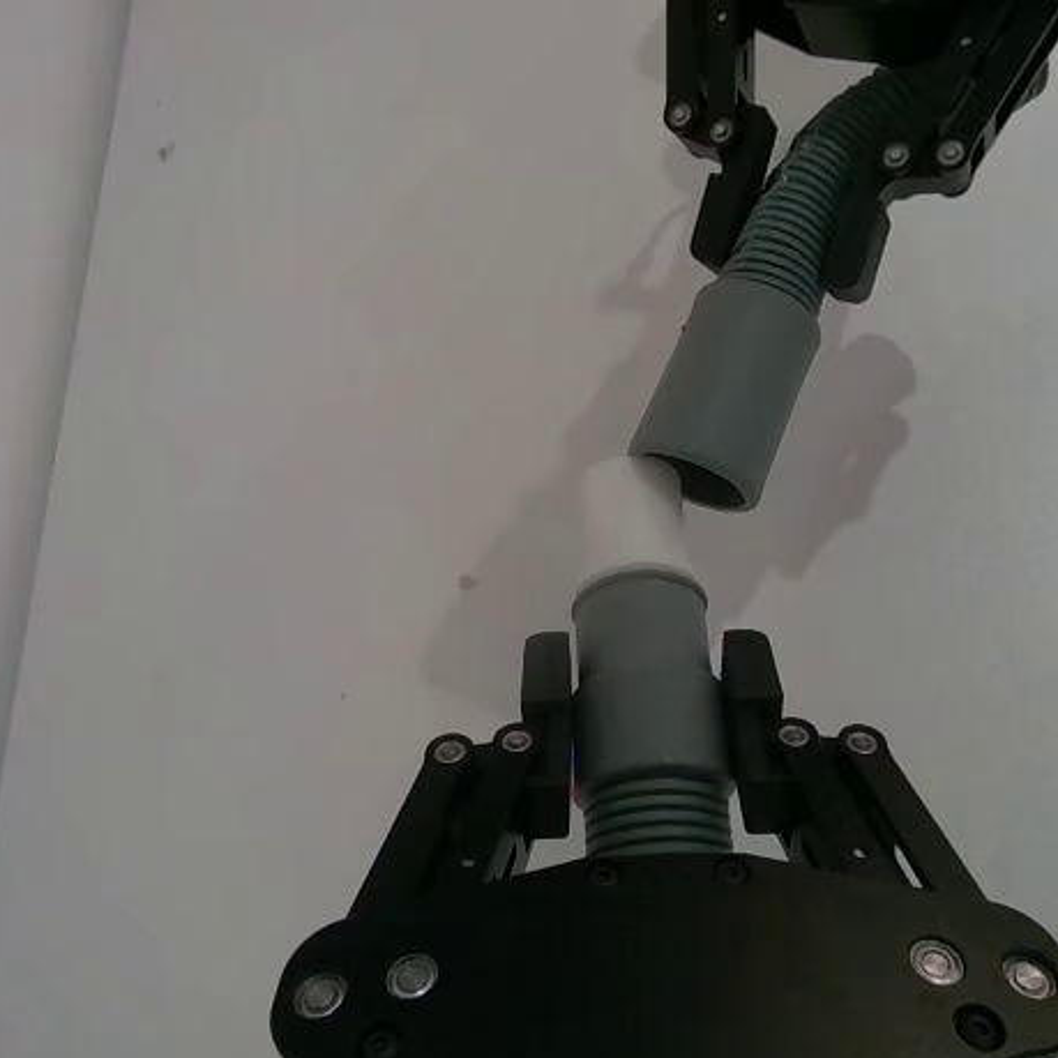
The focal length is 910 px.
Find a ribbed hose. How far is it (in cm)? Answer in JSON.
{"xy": [651, 817], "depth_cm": 12.7}
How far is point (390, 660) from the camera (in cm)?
22.1
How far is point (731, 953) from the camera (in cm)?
9.3
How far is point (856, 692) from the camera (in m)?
0.198
